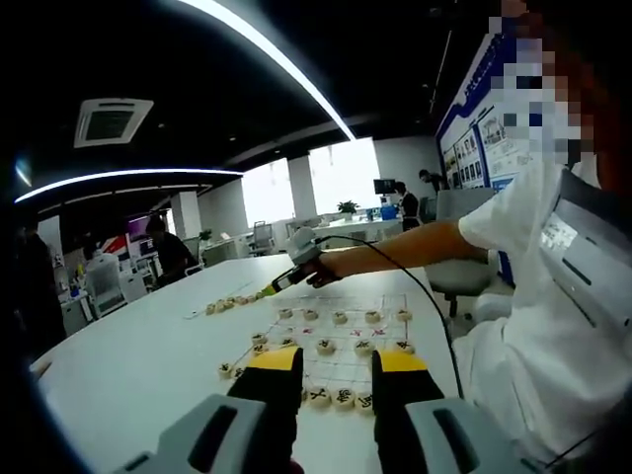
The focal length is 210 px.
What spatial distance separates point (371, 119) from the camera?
345.9 cm

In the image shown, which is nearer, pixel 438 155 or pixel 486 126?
pixel 486 126

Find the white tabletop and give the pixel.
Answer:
[138,355]

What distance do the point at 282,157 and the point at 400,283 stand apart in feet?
18.16

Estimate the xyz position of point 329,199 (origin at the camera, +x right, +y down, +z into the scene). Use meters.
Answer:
(-0.060, -1.371, 4.958)

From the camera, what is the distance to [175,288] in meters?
0.77

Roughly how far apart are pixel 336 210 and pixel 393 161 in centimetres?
182.9

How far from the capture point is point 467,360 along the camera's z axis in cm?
25.4

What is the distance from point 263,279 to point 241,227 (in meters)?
5.67

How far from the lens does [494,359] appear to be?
0.21 m

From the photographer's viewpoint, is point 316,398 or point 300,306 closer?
point 316,398

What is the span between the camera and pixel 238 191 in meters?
5.59

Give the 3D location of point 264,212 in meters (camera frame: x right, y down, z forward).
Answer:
(-1.884, -1.223, 5.555)

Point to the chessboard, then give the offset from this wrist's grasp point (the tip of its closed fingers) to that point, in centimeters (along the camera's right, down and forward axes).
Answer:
[341,331], offset (1.8, 7.6, 21.6)

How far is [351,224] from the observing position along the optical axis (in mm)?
2487

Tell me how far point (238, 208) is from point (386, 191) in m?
4.18

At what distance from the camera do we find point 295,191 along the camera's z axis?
203.44 inches

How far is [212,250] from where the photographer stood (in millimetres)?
3925

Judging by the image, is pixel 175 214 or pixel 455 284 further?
pixel 175 214
